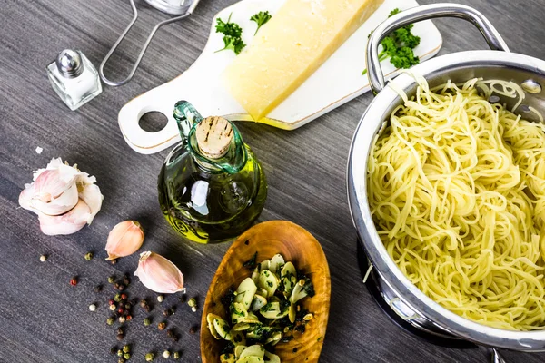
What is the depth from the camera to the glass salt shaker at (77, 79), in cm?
71.7
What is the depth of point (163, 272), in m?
0.689
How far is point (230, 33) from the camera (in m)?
0.729
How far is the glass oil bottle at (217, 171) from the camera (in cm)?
66.5
